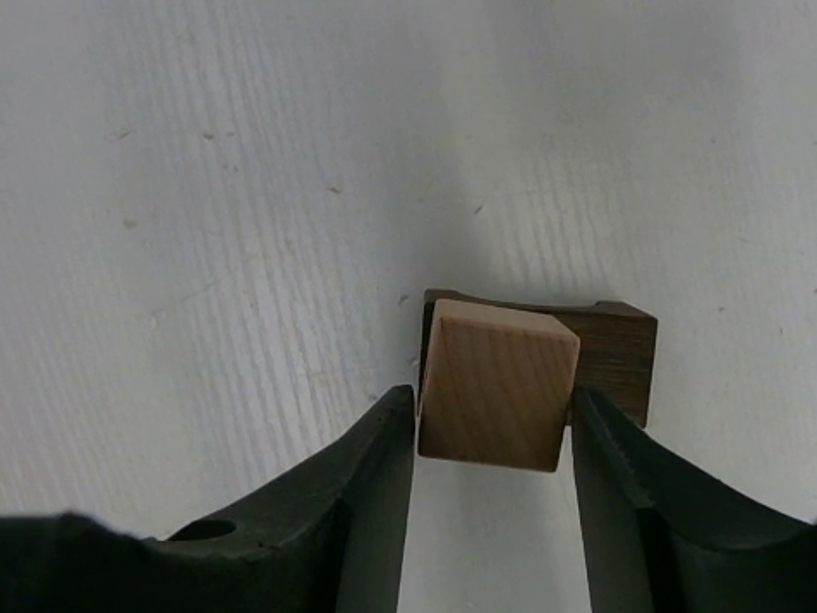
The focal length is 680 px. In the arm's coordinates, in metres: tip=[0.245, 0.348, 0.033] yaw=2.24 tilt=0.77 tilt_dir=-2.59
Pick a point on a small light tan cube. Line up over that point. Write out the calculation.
Small light tan cube: pixel (500, 363)
Where the gripper would land: (498, 385)
Gap right in the picture ~ 0.000 m
Gap up in the picture ~ 0.008 m
Picture right, in the arm's axes = (cos(yaw), sin(yaw)) = (cos(2.24), sin(2.24)) = (-0.620, 0.784)
Picture up, in the arm's axes = (-sin(yaw), cos(yaw)) = (-0.784, -0.620)
Move = gap right * picture right + gap up * picture up = 0.000 * (-0.620, 0.784) + 0.008 * (-0.784, -0.620) = (-0.006, -0.005) m
Target = tip + move = (0.245, 0.348) + (-0.006, -0.005) = (0.239, 0.343) m
Length of the move = sqrt((-0.006)**2 + (-0.005)**2) = 0.008 m
Lined up to begin with (within 0.02 m)? 0.008 < 0.02, so yes
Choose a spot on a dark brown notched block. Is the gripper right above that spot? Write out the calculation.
Dark brown notched block: pixel (618, 335)
Where the gripper would land: (498, 385)
Gap right in the picture ~ 0.033 m
Gap up in the picture ~ 0.007 m
Picture right, in the arm's axes = (cos(yaw), sin(yaw)) = (cos(2.24), sin(2.24)) = (-0.620, 0.784)
Picture up, in the arm's axes = (-sin(yaw), cos(yaw)) = (-0.784, -0.620)
Move = gap right * picture right + gap up * picture up = 0.033 * (-0.620, 0.784) + 0.007 * (-0.784, -0.620) = (-0.026, 0.022) m
Target = tip + move = (0.245, 0.348) + (-0.026, 0.022) = (0.219, 0.370) m
Length of the move = sqrt((-0.026)**2 + 0.022**2) = 0.034 m
Lined up (within 0.02 m)? 0.034 >= 0.02, so no
